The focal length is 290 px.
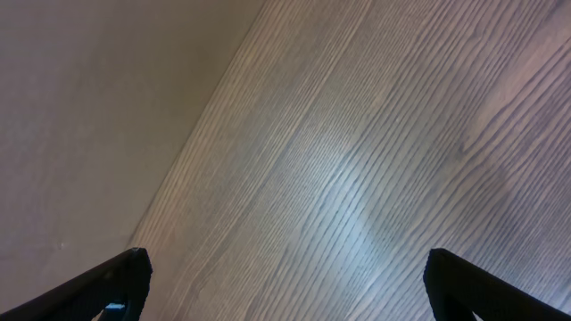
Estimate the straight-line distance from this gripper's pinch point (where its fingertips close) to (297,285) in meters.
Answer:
0.356

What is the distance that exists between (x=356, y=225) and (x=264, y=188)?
0.147 metres

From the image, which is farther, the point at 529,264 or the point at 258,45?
the point at 258,45

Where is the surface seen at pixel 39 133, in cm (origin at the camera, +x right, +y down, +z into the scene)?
(-26.8, -2.9, 31.6)

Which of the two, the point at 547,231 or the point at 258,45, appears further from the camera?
the point at 258,45

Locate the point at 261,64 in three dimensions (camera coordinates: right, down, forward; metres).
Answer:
(-0.035, -0.155, 0.474)

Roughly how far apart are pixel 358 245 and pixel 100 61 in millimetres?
393

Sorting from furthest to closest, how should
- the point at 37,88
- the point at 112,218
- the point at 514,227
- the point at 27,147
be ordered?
1. the point at 112,218
2. the point at 514,227
3. the point at 27,147
4. the point at 37,88

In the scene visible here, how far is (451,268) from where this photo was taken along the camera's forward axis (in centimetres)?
8.1

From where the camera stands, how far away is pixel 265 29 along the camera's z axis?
1.567 ft

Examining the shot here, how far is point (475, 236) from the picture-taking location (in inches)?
13.70

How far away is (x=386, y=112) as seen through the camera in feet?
1.307

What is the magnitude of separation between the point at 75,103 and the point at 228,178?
230mm

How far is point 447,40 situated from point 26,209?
575 mm

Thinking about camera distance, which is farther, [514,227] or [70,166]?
[70,166]

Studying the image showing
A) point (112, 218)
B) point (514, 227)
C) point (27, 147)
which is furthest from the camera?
point (112, 218)

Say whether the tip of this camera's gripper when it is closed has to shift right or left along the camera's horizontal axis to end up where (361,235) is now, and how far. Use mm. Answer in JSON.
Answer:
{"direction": "right", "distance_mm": 108}

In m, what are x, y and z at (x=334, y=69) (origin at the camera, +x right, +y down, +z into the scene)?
(0.076, -0.133, 0.430)

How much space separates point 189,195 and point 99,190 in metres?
0.134

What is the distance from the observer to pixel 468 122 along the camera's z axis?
363 mm

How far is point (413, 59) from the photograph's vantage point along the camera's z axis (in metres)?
0.393

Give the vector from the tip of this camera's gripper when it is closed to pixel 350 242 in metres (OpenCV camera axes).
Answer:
(0.093, 0.080, 0.304)

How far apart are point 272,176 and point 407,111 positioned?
21.3 cm

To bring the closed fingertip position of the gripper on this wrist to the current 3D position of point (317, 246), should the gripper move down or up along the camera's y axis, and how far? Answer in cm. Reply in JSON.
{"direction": "down", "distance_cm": 9.0}

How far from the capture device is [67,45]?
0.294m

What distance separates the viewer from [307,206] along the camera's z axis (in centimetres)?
42.4

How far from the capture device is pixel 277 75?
462 millimetres
